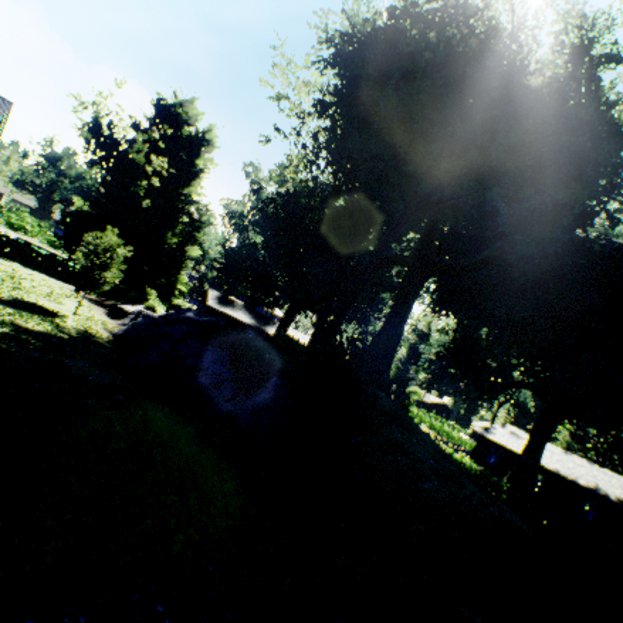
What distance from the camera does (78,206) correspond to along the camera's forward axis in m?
50.4

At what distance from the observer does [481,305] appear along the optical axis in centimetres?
3746

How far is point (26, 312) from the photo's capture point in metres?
19.6

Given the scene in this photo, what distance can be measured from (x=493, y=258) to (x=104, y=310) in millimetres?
27395

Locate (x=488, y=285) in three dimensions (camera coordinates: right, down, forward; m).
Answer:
(13.02, -1.92, 33.52)

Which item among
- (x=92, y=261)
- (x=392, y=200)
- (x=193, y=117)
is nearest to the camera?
(x=92, y=261)

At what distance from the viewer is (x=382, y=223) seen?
37.1m

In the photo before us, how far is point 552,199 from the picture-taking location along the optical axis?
88.2 ft

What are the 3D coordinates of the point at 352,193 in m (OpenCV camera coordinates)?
(3.36, -9.65, 36.64)

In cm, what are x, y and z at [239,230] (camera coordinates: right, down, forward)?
(-1047, -1176, 6496)

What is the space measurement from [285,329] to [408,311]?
102 feet

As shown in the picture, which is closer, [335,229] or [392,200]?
[392,200]

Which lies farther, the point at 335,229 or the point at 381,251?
the point at 335,229

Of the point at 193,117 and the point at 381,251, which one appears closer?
the point at 381,251

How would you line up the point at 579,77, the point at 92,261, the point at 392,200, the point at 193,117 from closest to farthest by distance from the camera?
the point at 579,77 → the point at 92,261 → the point at 392,200 → the point at 193,117

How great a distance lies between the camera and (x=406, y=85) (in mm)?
16908

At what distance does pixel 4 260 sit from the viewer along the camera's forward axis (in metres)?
31.5

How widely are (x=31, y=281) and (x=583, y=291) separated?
116 ft

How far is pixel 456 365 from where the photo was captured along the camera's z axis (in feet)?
150

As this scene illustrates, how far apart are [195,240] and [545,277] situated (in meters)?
45.1

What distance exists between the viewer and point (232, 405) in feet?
60.8

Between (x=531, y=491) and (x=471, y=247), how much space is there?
21680mm

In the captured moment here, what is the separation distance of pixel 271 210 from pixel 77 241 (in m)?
27.1
